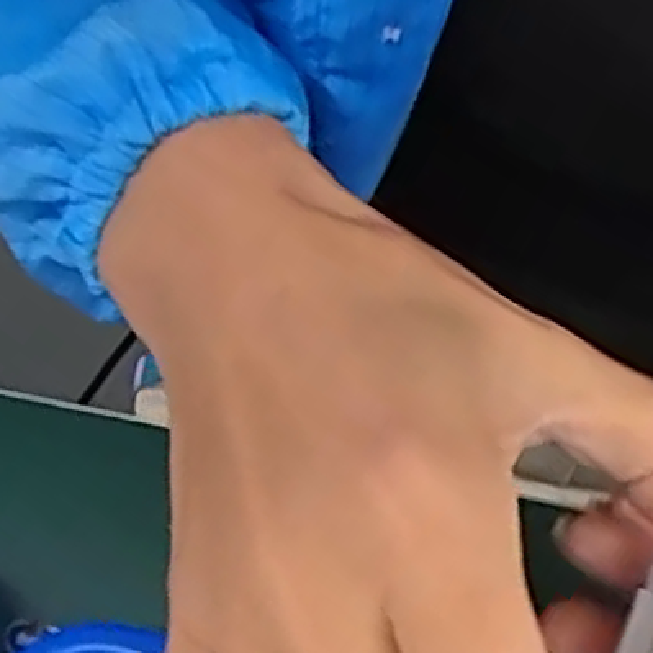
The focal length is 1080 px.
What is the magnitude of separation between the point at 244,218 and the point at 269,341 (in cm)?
3.2

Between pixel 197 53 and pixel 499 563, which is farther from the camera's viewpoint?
pixel 197 53

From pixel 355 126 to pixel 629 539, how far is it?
0.389ft

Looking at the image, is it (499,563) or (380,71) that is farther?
(380,71)

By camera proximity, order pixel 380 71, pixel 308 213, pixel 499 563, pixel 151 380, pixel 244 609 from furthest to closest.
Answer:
1. pixel 151 380
2. pixel 380 71
3. pixel 308 213
4. pixel 244 609
5. pixel 499 563

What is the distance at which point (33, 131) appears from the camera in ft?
0.754

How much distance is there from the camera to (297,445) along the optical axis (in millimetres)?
184

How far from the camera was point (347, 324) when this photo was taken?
0.640ft

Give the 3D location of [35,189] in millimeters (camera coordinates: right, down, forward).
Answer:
(-65, -31, 240)

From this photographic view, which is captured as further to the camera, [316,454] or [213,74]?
[213,74]

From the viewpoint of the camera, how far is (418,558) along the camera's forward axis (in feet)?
0.547

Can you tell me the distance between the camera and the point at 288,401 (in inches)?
7.39

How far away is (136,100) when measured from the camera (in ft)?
0.754

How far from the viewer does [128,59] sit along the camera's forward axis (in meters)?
0.231

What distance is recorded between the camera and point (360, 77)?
25.8cm

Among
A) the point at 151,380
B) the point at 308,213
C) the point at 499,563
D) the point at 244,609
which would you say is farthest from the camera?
the point at 151,380

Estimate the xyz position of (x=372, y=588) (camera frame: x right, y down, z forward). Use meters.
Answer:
(0.007, 0.041, 0.171)

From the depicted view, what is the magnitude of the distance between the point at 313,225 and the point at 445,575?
0.264 feet

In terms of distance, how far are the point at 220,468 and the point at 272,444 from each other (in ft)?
0.054

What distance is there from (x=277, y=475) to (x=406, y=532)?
0.091 feet

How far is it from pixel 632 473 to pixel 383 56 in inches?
4.31

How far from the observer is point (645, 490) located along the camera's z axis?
0.673ft

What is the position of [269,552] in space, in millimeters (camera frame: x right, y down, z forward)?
(-10, 39, 185)
